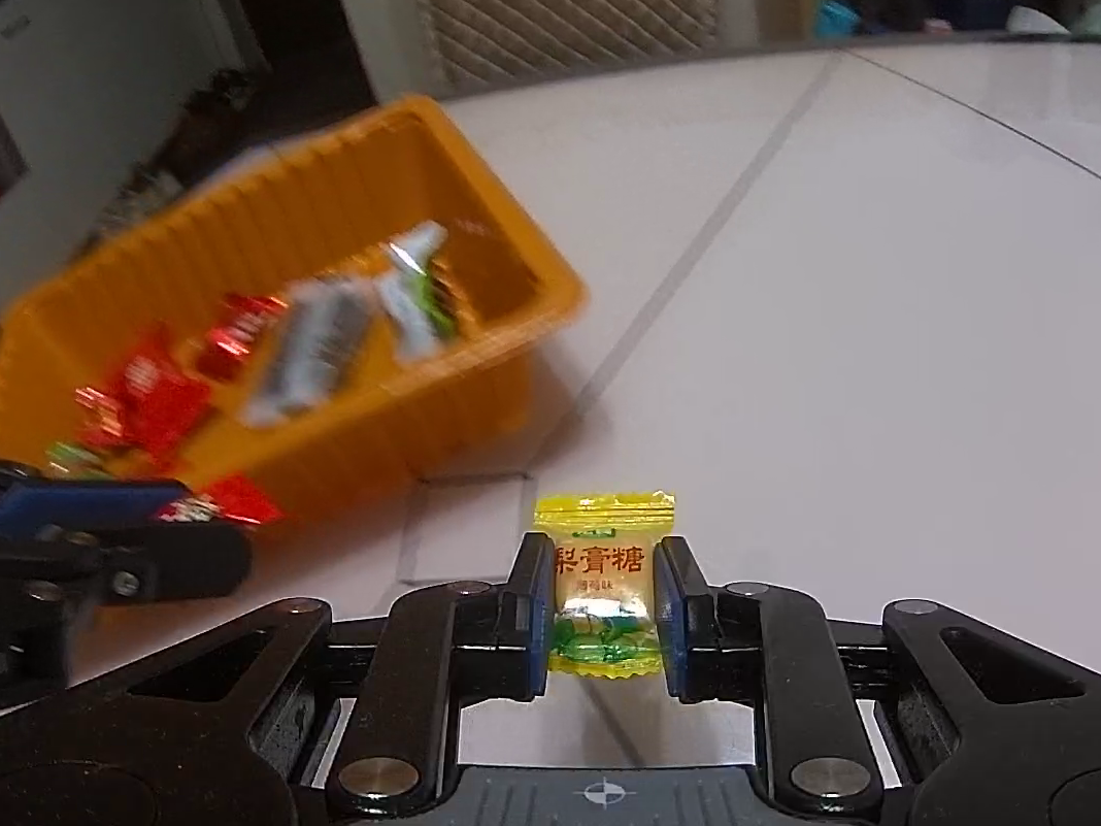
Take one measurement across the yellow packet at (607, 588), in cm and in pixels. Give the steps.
Physical span ~ 3.3 cm
Opposite edges: (603, 494), (611, 678)
Span in pixels = sqrt((611 - 603)**2 + (678 - 494)**2) = 184 px
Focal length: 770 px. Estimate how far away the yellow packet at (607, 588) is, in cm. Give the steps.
Depth = focal length * physical span / span in pixels = 770 * 3.3 / 184 = 13.8 cm
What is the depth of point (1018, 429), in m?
0.258
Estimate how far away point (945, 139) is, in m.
0.396
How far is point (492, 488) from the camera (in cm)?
28.5
